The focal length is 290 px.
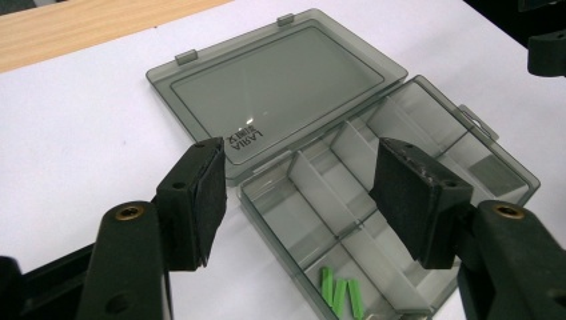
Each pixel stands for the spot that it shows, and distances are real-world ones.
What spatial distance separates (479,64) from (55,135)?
0.443 meters

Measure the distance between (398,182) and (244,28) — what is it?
273 mm

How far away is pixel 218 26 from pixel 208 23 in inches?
0.40

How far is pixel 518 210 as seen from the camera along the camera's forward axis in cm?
7.0

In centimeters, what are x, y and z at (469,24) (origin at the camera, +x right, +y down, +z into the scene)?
(25.0, -18.2, 38.5)

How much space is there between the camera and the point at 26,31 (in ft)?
0.938

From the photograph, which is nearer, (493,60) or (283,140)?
(283,140)

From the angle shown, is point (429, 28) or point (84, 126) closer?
point (84, 126)

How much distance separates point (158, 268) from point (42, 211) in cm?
19.7

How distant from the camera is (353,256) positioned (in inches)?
8.26

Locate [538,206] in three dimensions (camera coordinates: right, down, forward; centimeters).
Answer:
(23.5, 4.2, 26.5)

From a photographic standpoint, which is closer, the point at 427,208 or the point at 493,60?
the point at 427,208

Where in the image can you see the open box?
(373, 200)

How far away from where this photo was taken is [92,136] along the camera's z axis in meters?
0.225

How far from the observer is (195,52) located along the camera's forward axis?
26.5 cm

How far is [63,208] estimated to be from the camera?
7.76 inches

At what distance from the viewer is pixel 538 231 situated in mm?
63

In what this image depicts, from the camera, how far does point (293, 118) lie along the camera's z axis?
0.257 metres
